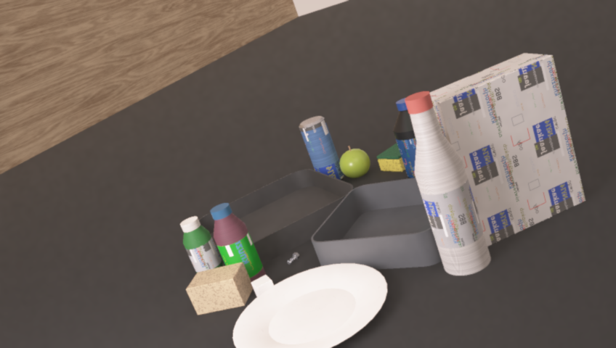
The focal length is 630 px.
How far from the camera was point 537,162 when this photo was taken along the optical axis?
816 mm

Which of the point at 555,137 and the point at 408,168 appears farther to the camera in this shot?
the point at 408,168

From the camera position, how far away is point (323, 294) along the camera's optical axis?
0.850 meters

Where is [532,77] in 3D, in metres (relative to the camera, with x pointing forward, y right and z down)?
(0.786, 0.282, -0.121)

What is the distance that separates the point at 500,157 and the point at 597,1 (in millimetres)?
1470

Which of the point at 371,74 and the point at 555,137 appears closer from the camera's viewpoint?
the point at 555,137

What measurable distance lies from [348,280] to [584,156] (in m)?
0.434

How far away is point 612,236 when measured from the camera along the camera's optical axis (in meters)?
0.749

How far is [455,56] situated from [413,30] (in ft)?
2.659

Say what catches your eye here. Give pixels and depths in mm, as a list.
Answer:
- plate (312, 308): 826 mm
- tray (285, 209): 1205 mm
- block (261, 285): 894 mm
- bottle (235, 241): 933 mm

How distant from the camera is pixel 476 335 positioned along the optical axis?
666 millimetres

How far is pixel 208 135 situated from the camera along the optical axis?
213.1cm

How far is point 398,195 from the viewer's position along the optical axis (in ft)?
3.367

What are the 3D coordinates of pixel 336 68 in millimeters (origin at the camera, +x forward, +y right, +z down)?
(2499, 114, -422)

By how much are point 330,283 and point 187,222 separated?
289mm

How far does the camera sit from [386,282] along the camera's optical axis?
32.71 inches

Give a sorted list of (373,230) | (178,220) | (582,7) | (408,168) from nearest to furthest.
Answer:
(373,230), (408,168), (178,220), (582,7)

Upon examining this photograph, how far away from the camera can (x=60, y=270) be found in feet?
4.417
